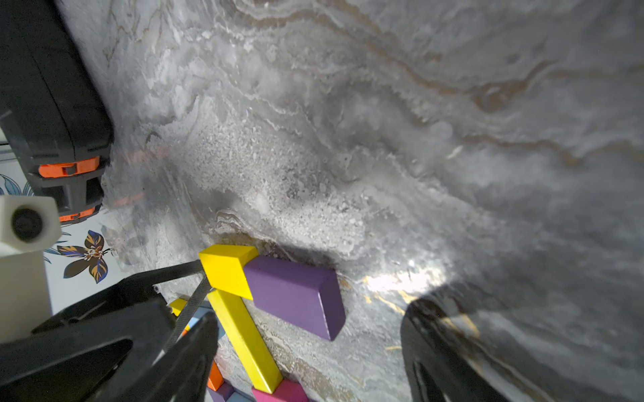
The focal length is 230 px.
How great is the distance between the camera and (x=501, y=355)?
3.06 inches

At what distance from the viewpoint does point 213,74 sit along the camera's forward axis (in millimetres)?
126

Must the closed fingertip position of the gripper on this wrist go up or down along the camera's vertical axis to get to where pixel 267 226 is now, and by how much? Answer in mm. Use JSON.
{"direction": "up", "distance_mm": 33}

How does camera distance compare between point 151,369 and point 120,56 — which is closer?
point 151,369

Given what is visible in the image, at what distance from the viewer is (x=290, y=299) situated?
0.390 ft

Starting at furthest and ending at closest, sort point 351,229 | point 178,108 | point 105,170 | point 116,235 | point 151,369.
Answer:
1. point 116,235
2. point 105,170
3. point 178,108
4. point 351,229
5. point 151,369

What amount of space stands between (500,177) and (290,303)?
4.09 inches

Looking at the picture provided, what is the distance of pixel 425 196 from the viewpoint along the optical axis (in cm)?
7.8

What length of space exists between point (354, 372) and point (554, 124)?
138 millimetres

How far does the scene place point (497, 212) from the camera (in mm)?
67

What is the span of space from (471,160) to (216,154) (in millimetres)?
139

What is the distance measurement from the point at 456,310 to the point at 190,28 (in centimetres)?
18.1

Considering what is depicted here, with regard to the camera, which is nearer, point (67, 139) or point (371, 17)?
point (371, 17)

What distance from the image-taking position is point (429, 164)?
0.243 ft

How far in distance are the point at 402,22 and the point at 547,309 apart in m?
0.090

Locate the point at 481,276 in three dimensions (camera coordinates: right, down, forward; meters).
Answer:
(0.056, 0.025, 0.075)

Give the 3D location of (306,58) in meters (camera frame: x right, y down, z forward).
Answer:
(-0.002, -0.051, 0.089)

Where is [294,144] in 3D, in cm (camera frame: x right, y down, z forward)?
(-0.8, -2.3, 10.6)

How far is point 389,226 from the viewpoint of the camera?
90 mm

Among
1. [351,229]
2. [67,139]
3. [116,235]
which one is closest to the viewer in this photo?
[351,229]

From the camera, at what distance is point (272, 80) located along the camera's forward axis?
0.335 ft

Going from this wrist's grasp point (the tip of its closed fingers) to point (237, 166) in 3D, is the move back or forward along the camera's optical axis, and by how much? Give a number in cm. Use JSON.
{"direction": "forward", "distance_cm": 4.4}

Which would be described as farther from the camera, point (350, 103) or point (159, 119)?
point (159, 119)

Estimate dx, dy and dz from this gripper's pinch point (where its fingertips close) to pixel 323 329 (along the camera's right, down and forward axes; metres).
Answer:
(0.005, 0.010, 0.015)

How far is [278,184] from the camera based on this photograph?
121 mm

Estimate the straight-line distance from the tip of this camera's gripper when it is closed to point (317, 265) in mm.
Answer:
31

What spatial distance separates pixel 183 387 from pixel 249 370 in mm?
145
